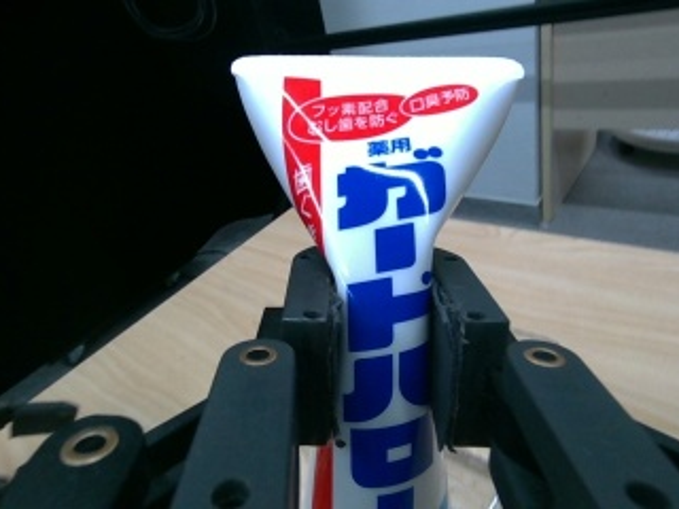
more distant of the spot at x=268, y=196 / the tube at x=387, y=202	spot at x=268, y=196
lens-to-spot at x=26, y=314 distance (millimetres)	1143
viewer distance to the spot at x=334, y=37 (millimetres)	1239
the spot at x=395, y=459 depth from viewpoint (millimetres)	93
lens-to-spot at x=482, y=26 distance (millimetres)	1000
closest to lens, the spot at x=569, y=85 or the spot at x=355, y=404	spot at x=355, y=404
